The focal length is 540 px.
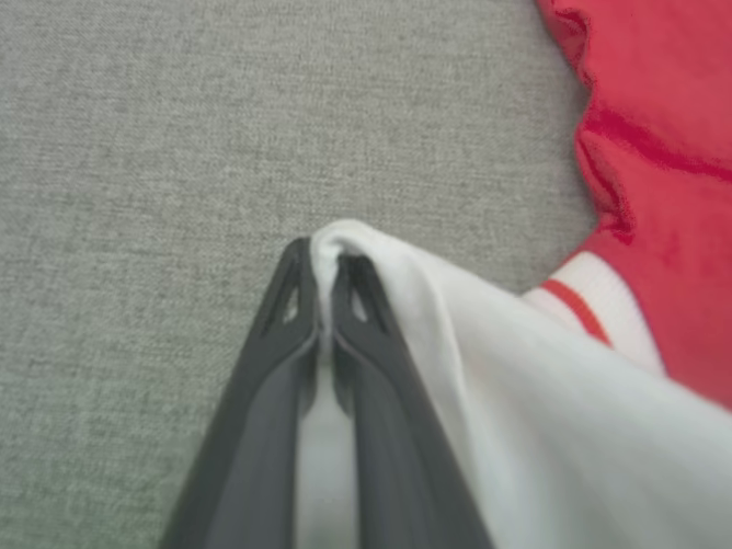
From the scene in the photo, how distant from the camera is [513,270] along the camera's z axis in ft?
0.39

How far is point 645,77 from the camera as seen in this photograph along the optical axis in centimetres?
14.5

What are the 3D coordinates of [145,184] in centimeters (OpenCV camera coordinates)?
(-5.1, -2.1, 11.7)

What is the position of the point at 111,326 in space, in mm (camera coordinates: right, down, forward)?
(-50, 10, 102)

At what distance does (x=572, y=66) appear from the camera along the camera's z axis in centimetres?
15.3

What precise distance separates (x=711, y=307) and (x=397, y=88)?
8.6 centimetres

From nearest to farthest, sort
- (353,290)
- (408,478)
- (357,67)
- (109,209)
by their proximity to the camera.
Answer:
1. (408,478)
2. (353,290)
3. (109,209)
4. (357,67)

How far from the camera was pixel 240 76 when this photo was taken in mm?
136

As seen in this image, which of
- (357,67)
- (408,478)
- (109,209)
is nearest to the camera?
(408,478)

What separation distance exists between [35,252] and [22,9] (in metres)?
0.09

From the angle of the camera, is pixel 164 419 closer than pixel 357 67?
Yes

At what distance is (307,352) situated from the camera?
7.9 cm

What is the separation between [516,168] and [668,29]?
81 mm

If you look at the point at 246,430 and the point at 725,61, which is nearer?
the point at 246,430

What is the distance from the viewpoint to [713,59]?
159 millimetres

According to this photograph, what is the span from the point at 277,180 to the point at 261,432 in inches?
2.70

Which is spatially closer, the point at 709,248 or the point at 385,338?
the point at 385,338

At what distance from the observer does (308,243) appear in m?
0.10

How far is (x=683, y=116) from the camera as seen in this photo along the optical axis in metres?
0.14

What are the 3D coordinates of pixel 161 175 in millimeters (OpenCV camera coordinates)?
(-47, -23, 118)

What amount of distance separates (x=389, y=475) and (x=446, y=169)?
81 millimetres

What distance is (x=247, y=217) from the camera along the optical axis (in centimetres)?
11.6

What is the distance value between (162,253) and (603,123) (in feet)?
0.35
